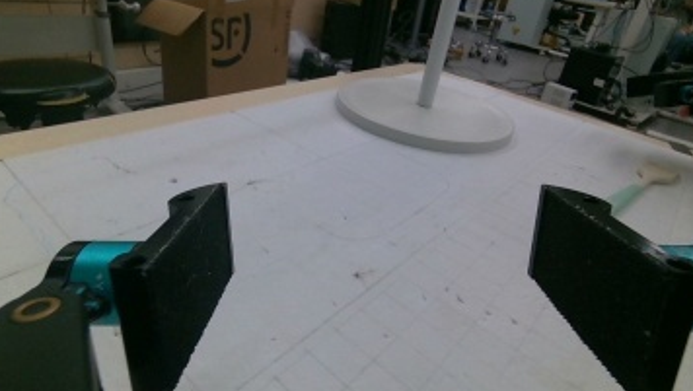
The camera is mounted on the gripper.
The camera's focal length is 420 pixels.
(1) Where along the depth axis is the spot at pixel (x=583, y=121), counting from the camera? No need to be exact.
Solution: 61 centimetres
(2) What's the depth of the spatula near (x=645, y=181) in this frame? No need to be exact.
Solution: 44 centimetres
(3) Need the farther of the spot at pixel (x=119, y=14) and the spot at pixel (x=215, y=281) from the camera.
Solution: the spot at pixel (x=119, y=14)
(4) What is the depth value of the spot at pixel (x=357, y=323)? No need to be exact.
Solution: 21 centimetres
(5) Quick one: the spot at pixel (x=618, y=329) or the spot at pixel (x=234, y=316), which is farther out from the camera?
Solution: the spot at pixel (x=234, y=316)
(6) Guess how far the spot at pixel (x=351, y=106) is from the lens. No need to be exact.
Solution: 47 centimetres
